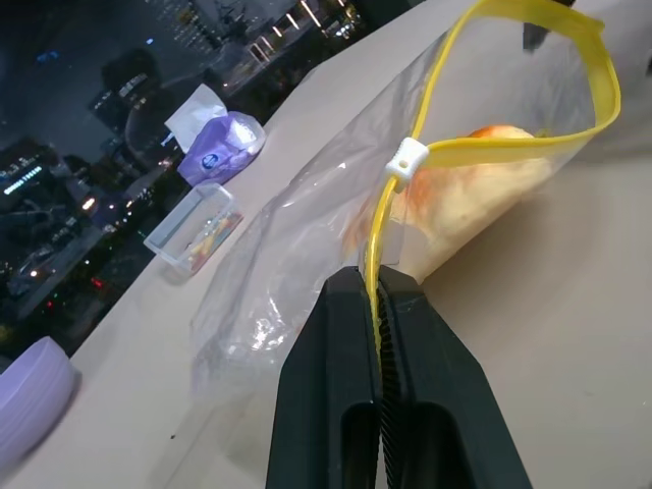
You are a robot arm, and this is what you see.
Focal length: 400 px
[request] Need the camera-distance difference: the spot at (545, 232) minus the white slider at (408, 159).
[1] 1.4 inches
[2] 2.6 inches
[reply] 2
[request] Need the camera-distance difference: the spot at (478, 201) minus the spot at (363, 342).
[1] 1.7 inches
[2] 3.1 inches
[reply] 2
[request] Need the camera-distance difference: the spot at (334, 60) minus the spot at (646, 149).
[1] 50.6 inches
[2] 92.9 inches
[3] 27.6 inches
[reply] 3
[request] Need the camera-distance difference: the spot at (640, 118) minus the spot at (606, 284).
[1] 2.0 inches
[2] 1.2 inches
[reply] 2
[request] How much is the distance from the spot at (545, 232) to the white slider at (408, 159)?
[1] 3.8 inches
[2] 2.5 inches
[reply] 1
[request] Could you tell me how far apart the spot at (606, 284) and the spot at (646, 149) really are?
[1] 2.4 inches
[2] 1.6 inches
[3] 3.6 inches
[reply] 1
